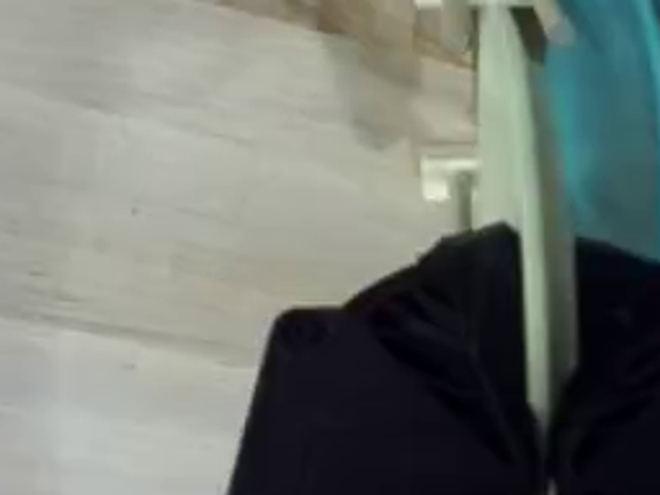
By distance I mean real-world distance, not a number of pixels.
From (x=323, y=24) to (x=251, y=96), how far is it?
1.41 inches

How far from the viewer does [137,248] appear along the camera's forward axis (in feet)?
1.192

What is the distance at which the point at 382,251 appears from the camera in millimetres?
353

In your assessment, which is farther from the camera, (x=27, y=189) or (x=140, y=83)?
(x=27, y=189)

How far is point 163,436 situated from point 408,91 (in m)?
0.176

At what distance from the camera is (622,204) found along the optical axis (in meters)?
0.225

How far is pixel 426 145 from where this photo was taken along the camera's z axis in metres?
0.331

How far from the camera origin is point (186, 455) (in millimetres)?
407

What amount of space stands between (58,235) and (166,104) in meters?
0.066

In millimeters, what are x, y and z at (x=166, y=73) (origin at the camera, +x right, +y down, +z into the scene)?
(-53, -58, 330)

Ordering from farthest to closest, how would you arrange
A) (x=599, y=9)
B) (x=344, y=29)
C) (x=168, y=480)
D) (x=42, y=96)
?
(x=168, y=480), (x=42, y=96), (x=344, y=29), (x=599, y=9)

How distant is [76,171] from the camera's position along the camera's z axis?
0.351 m

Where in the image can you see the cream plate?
(529,181)

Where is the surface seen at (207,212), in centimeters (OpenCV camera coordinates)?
(-4.2, -1.3, 35.3)

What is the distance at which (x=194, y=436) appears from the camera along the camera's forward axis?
1.319 feet

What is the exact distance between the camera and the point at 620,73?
0.222 meters

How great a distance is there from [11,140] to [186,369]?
10.6 cm

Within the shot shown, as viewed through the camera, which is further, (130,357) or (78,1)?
(130,357)
